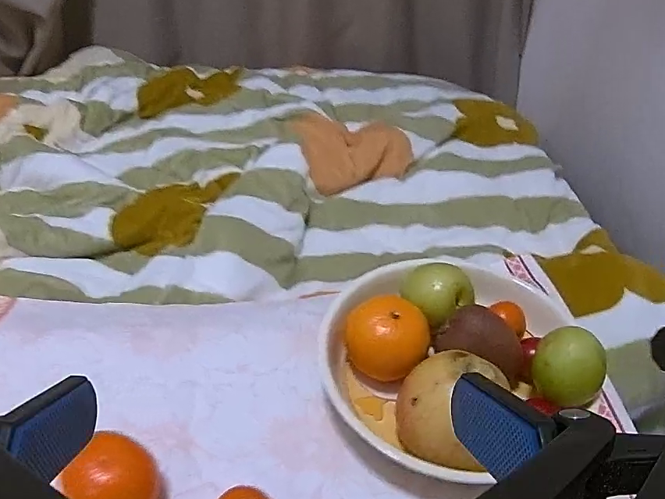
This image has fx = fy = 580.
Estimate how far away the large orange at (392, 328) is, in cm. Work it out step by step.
True size ≈ 5.7 cm
Edge pixels: (354, 365), (416, 306)
Size in the image = √((416 - 354)² + (365 - 306)²) = 86 px
Depth = focal length × true size / size in the image = 580 × 5.7 / 86 = 38.4 cm
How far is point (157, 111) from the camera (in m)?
1.153
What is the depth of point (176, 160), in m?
0.978
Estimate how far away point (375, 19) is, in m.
1.415
